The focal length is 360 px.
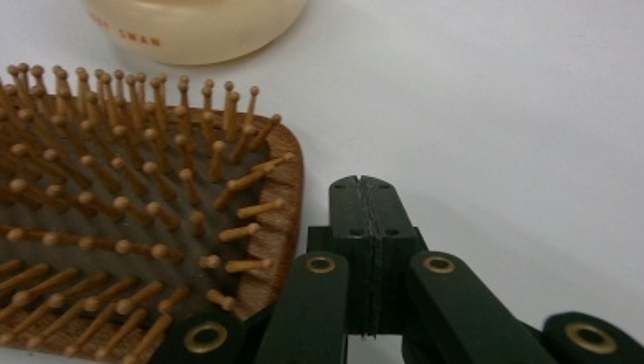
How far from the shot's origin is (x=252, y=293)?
0.085 m

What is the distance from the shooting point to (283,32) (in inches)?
6.88

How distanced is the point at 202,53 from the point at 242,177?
0.067 m

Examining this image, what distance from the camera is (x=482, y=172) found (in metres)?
0.134

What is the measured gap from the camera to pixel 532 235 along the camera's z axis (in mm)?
122

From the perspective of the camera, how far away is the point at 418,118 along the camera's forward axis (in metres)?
0.148

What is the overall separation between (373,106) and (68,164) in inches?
4.26

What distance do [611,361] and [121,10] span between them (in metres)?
0.172

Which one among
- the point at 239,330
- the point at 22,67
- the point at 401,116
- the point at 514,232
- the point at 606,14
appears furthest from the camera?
the point at 606,14

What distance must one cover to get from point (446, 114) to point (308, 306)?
0.117 metres

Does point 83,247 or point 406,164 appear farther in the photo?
point 406,164

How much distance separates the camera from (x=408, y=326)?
0.072 m

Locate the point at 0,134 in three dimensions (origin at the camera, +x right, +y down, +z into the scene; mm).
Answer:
(-89, -13, 101)

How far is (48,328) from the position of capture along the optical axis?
93 mm

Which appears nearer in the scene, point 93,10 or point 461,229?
point 461,229

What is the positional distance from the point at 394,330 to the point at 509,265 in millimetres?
63

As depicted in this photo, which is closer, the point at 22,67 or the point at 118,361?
the point at 118,361

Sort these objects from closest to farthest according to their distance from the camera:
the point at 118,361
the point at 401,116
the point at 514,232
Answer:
the point at 118,361 → the point at 514,232 → the point at 401,116

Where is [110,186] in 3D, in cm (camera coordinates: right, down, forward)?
(-5.7, 0.1, 9.8)

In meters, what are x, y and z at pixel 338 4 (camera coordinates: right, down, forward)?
(0.009, -0.092, 0.186)

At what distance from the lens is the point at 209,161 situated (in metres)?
0.113

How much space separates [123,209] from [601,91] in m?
0.189

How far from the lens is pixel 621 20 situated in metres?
0.178
